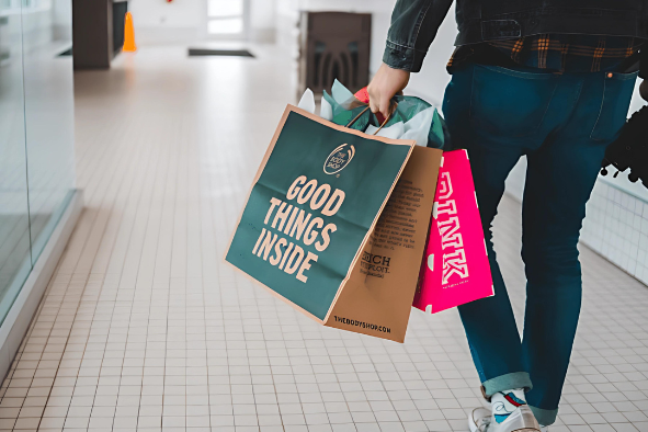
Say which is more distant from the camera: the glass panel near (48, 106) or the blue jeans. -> That's the glass panel.
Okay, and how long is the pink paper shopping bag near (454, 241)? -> Estimated 0.37m.
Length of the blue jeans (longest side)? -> I'd say 0.86m.
